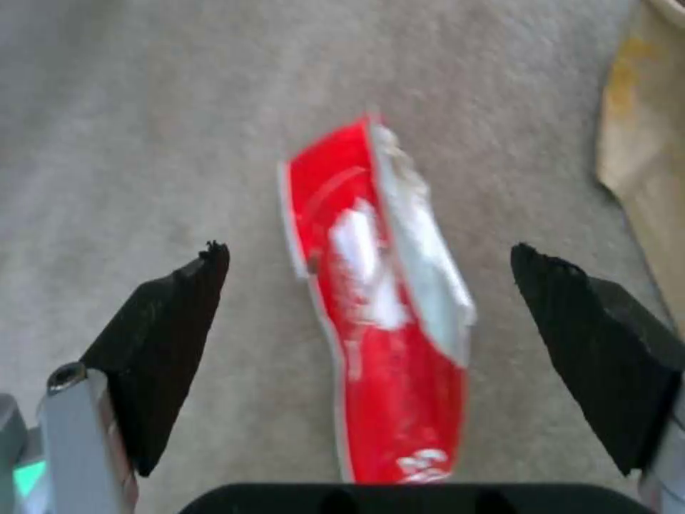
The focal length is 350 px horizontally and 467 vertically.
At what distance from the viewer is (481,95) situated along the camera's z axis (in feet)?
0.761

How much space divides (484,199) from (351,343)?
111mm

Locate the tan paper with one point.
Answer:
(643, 158)

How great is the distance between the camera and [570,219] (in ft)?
0.671

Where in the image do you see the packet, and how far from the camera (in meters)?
(377, 315), 0.165 meters

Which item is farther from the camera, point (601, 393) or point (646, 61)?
point (646, 61)

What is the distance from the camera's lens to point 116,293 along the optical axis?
0.251 m

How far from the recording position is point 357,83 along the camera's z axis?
0.251 metres

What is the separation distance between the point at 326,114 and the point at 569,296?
7.57 inches

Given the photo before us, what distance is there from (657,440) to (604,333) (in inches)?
0.73

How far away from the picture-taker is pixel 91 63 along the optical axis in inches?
12.08

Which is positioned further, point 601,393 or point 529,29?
point 529,29

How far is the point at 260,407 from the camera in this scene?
214 millimetres

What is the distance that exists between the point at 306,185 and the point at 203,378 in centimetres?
11.5

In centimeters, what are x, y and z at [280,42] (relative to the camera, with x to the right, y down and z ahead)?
(-5.0, -12.7, 27.2)

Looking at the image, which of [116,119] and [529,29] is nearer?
[529,29]

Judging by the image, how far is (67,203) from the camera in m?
0.278

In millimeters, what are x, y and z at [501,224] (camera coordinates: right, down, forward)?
(96, -15, 211)

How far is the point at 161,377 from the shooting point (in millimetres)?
82
